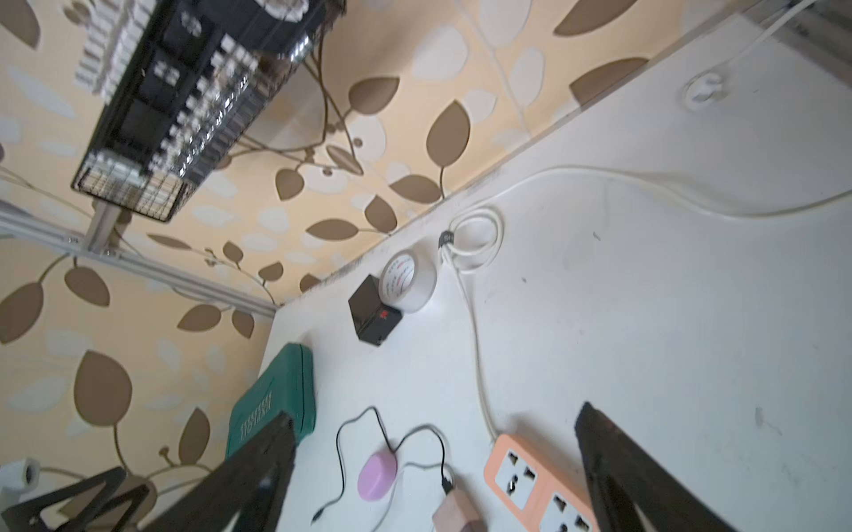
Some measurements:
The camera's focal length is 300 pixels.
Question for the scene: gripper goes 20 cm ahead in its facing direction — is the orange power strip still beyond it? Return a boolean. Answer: false
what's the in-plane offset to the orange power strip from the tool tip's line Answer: right 9.5 cm and down 20.0 cm
